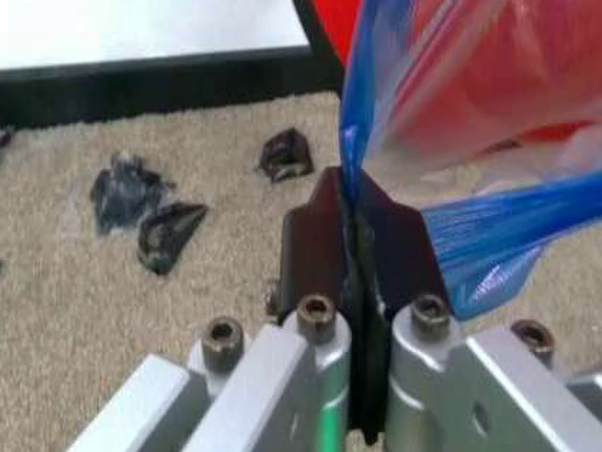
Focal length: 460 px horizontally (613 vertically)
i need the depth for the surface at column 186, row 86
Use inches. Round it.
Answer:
~19 inches.
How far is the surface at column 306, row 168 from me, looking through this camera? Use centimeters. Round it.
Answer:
~49 centimeters.
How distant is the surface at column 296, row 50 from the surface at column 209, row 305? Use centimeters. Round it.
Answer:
~23 centimeters.
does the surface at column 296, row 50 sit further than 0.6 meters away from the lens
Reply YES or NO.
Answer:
NO.
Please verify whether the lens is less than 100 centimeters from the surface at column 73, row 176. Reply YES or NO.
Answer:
YES.
